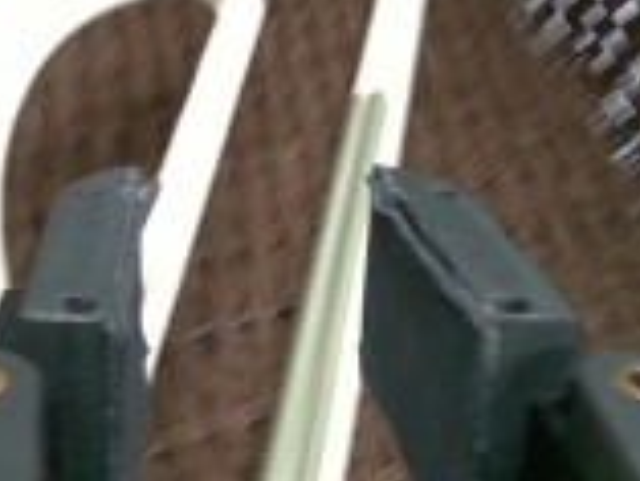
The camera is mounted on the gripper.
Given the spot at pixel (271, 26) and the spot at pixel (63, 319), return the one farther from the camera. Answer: the spot at pixel (271, 26)
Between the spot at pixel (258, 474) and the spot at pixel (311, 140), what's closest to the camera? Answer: the spot at pixel (258, 474)
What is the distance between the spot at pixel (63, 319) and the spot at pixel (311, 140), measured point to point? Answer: roughly 22.0 centimeters
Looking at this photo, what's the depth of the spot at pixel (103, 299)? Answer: roughly 7.7 centimeters
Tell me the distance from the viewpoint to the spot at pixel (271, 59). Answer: roughly 30.3 centimeters
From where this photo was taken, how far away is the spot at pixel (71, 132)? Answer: roughly 27.4 centimeters
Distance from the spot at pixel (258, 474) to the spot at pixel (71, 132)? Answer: roughly 12.1 centimeters
